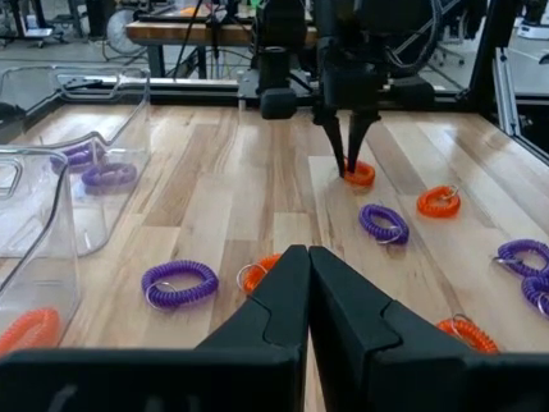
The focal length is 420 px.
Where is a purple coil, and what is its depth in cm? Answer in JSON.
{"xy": [168, 300], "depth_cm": 29.4}
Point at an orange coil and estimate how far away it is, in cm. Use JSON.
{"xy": [439, 202], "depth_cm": 42.9}
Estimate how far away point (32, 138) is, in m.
0.569
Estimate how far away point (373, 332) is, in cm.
6.4
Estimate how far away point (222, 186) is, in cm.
46.1
